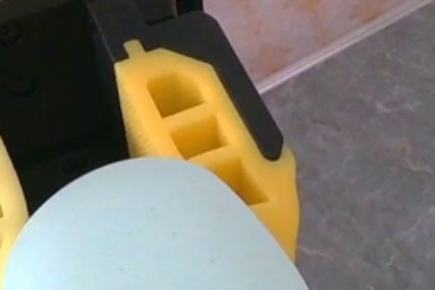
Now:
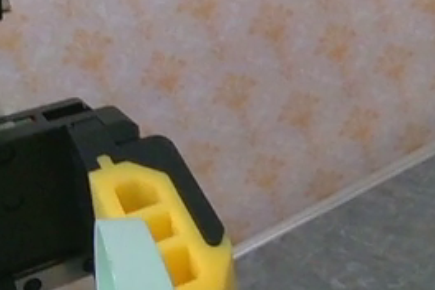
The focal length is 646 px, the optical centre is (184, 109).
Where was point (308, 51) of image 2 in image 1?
out of view
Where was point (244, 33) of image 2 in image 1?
out of view
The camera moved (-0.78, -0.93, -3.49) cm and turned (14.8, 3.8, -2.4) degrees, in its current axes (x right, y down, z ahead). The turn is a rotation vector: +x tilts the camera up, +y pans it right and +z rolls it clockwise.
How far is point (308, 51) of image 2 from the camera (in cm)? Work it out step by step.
Same point in image 1: out of view, so can't triangulate
Estimated depth ≈ 80.4 cm
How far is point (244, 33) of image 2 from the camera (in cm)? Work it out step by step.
Same point in image 1: out of view, so can't triangulate
Estimated depth ≈ 77.2 cm
